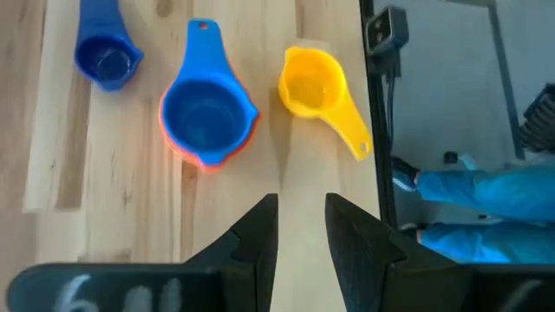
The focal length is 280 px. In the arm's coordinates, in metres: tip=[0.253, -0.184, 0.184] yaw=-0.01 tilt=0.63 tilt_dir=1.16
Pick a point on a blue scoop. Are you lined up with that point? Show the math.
Blue scoop: pixel (108, 57)
Where the gripper would land if it went straight down: (239, 217)
Error right in the picture ≈ -0.138 m
Error up in the picture ≈ 0.156 m
Picture right, in the arm's axes = (cos(yaw), sin(yaw)) = (cos(-0.01), sin(-0.01)) = (1.000, -0.010)
Picture up, in the arm's axes = (-sin(yaw), cos(yaw)) = (0.010, 1.000)
Move = error right × picture right + error up × picture up = -0.138 × (1.000, -0.010) + 0.156 × (0.010, 1.000) = (-0.136, 0.157) m
New position = tip + move = (0.253, -0.184) + (-0.136, 0.157) = (0.117, -0.027) m
Distance to move = √((-0.136)² + 0.157²) = 0.208 m
Lined up (within 0.02 m)? 0.208 ≥ 0.02, so no
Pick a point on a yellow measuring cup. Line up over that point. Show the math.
Yellow measuring cup: pixel (315, 94)
Where the gripper would land if it went straight down: (239, 217)
Error right in the picture ≈ 0.084 m
Error up in the picture ≈ 0.141 m
Picture right, in the arm's axes = (cos(yaw), sin(yaw)) = (cos(-0.01), sin(-0.01)) = (1.000, -0.010)
Picture up, in the arm's axes = (-sin(yaw), cos(yaw)) = (0.010, 1.000)
Move = error right × picture right + error up × picture up = 0.084 × (1.000, -0.010) + 0.141 × (0.010, 1.000) = (0.085, 0.140) m
New position = tip + move = (0.253, -0.184) + (0.085, 0.140) = (0.338, -0.044) m
Distance to move = √(0.085² + 0.140²) = 0.164 m
Already lined up (within 0.02 m)? 0.164 ≥ 0.02, so no
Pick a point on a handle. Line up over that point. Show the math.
Handle: pixel (342, 117)
Where the gripper would land if it went straight down: (239, 217)
Error right in the picture ≈ 0.102 m
Error up in the picture ≈ 0.105 m
Picture right, in the arm's axes = (cos(yaw), sin(yaw)) = (cos(-0.01), sin(-0.01)) = (1.000, -0.010)
Picture up, in the arm's axes = (-sin(yaw), cos(yaw)) = (0.010, 1.000)
Move = error right × picture right + error up × picture up = 0.102 × (1.000, -0.010) + 0.105 × (0.010, 1.000) = (0.103, 0.104) m
New position = tip + move = (0.253, -0.184) + (0.103, 0.104) = (0.356, -0.080) m
Distance to move = √(0.103² + 0.104²) = 0.146 m
Already lined up (within 0.02 m)? 0.146 ≥ 0.02, so no
